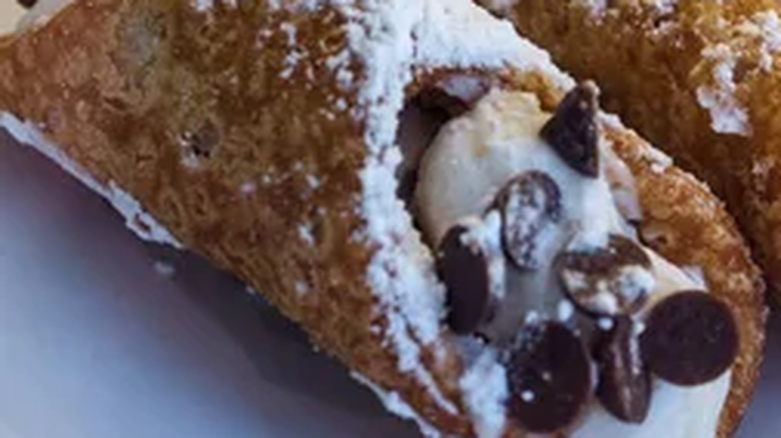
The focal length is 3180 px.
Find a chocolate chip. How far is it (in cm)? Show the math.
Location: (547, 377)
Opposite edges: (544, 436), (554, 322)
Span in pixels = √((554 - 544)² + (436 - 322)²) = 114 px
Real span ≈ 1.1 cm
Distance = focal length · real span / span in pixels = 3180 · 1.1 / 114 = 30.7 cm
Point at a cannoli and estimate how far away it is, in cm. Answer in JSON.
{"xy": [708, 44], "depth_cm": 34.6}
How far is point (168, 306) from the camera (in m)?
0.34
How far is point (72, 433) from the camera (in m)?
0.33
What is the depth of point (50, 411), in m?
0.33
